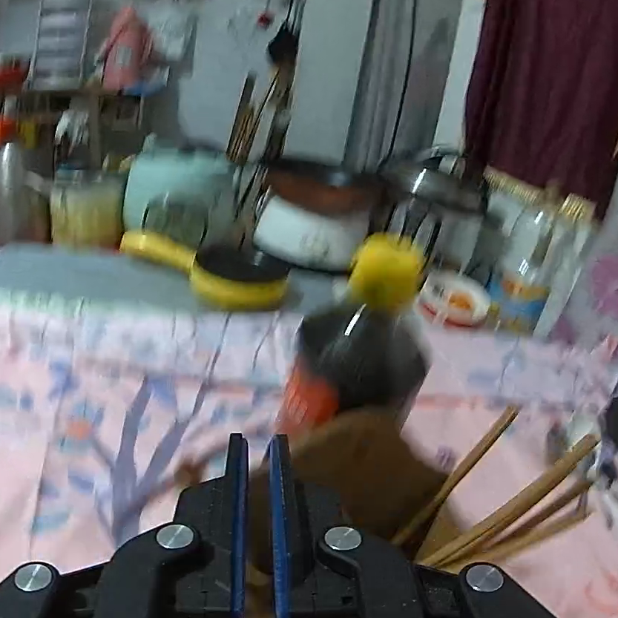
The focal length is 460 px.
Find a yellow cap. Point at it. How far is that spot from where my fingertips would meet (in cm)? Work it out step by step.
Where the fingertips would meet: pixel (258, 452), depth ≈ 13.1 cm
Yellow cap: pixel (386, 268), depth ≈ 21.1 cm
Forward = object depth − fingertip depth = 21.1 − 13.1 = 8.0 cm
Right of the fingertips ≈ 6.1 cm
Down from the fingertips ≈ -6.6 cm
Distance = √(forward² + right² + down²) = √(8.0² + 6.1² + (-6.6)²) = 12.0 cm
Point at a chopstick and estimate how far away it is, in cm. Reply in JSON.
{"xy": [464, 469], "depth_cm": 23.9}
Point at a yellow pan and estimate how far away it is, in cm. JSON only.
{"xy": [234, 279], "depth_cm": 67.0}
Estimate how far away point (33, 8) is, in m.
1.668
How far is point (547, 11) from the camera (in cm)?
62.3
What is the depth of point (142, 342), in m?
0.544
